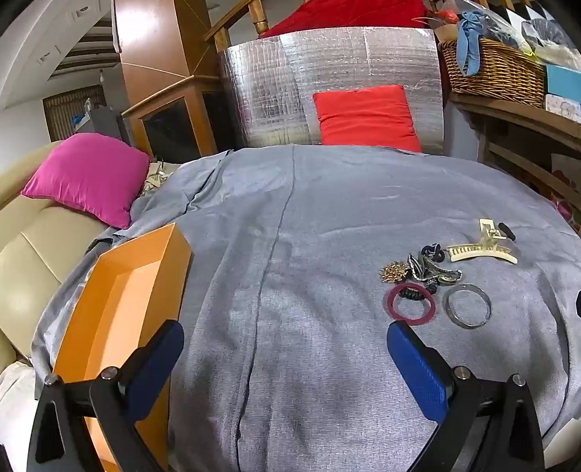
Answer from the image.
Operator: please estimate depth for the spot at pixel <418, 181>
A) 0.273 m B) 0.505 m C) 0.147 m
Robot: B
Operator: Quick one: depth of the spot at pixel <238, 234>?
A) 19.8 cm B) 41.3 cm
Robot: B
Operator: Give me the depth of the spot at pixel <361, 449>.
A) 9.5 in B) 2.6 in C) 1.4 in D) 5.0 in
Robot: D
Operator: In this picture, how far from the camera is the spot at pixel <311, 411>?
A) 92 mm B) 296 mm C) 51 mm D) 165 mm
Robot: D
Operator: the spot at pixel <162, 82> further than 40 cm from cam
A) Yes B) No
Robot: A
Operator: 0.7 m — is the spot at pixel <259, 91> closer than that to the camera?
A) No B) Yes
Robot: A
